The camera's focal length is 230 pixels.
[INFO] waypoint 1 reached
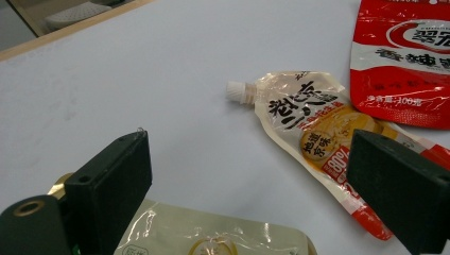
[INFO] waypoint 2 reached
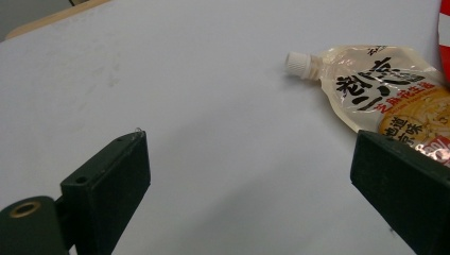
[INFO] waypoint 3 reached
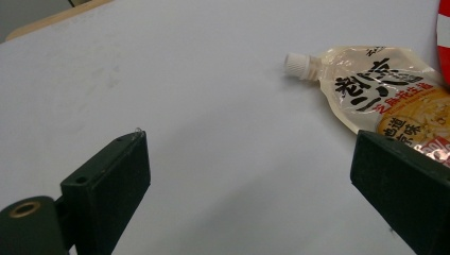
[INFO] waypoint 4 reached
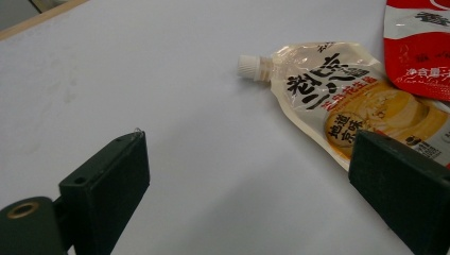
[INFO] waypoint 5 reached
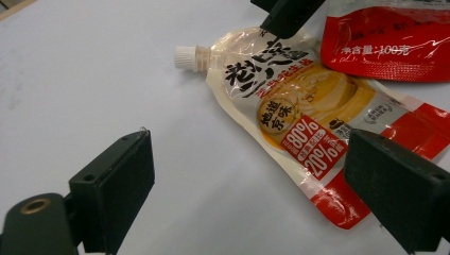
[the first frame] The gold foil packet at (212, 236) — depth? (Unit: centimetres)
15.1

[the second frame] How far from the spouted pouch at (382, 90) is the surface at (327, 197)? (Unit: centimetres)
9.1

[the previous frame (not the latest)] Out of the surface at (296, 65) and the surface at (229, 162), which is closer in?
surface at (229, 162)

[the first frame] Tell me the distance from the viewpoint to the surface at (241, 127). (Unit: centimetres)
20.5

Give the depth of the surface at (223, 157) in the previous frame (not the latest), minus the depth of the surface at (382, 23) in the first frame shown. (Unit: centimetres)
-11.5

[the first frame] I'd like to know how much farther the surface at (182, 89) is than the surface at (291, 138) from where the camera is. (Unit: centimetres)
6.5

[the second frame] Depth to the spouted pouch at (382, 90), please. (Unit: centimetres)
16.6

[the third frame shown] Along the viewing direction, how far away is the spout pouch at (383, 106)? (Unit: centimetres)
15.5

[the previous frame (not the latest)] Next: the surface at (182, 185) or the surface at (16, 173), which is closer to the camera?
surface at (182, 185)

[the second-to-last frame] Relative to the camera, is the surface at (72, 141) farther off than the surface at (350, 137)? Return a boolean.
true

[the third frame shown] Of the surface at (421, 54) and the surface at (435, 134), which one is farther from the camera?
surface at (421, 54)

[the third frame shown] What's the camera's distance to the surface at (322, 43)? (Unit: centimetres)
21.9

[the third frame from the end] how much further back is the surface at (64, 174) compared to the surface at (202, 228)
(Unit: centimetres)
3.6

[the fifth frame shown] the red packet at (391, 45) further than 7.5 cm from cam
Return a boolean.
true

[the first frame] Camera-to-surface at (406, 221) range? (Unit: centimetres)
6.9

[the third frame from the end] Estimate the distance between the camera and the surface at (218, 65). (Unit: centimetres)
22.2

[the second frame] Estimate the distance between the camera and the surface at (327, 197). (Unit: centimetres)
13.8

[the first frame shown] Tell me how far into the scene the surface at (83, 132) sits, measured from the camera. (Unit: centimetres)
22.2

